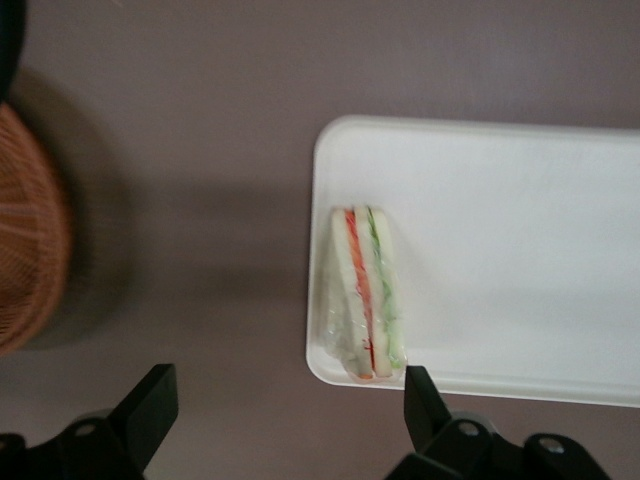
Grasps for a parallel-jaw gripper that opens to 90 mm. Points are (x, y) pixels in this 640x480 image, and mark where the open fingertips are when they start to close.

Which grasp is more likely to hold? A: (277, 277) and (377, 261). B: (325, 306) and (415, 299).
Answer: B

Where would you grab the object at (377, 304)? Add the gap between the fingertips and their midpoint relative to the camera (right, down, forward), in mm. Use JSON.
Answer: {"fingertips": [[328, 299], [411, 293]], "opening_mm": 70, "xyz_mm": [39, 43, 327]}

